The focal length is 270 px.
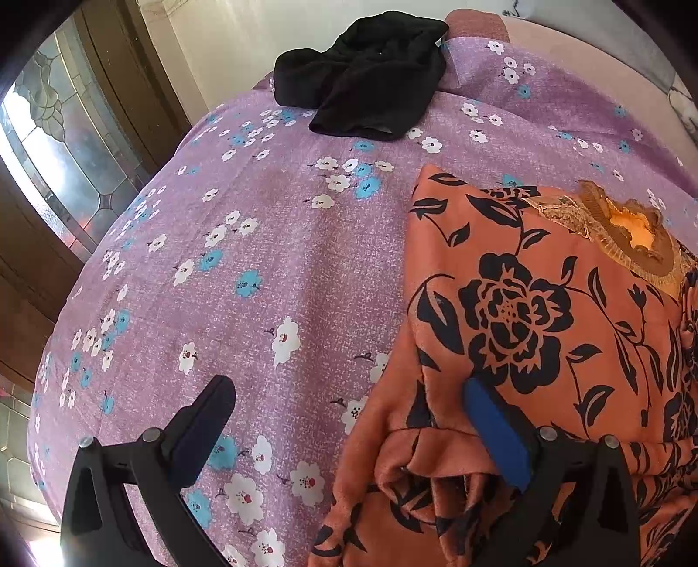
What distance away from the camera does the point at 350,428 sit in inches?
4.53

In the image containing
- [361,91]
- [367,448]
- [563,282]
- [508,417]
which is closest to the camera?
[508,417]

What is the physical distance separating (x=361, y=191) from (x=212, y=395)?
184 mm

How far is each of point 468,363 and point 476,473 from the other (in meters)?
0.048

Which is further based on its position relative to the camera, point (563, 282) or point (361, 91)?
point (361, 91)

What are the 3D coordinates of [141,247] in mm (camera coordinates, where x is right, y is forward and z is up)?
(-243, 241, 62)

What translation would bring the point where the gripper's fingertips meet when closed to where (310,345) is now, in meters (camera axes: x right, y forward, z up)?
(-0.019, 0.009, 0.011)

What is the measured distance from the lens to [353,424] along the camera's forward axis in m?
0.116

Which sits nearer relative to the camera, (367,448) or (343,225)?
(367,448)

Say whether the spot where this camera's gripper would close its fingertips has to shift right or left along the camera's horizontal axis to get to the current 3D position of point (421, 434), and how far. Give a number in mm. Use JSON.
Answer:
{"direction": "right", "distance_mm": 29}

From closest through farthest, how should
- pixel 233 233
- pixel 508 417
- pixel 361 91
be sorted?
pixel 508 417
pixel 233 233
pixel 361 91

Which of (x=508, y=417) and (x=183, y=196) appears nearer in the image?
(x=508, y=417)

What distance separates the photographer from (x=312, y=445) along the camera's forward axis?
0.364 feet

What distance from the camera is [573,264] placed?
0.404ft

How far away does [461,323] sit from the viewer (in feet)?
0.378

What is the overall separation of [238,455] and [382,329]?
10.2 centimetres

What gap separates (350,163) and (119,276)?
283 mm

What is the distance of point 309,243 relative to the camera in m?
0.177

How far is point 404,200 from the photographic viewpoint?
19.3 centimetres

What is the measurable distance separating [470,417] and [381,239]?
124 mm

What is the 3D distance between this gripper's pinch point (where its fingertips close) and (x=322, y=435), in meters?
0.035

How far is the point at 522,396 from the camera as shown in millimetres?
98

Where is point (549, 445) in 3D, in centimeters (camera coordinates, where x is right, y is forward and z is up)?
(6.1, 5.4, -4.4)

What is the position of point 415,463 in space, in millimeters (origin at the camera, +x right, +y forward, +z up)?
(26, 84, -61)

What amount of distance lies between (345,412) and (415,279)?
0.074m

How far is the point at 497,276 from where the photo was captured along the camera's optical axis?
5.06 inches

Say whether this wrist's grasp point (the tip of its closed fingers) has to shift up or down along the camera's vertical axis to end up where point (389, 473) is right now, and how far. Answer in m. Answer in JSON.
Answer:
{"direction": "down", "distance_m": 0.034}
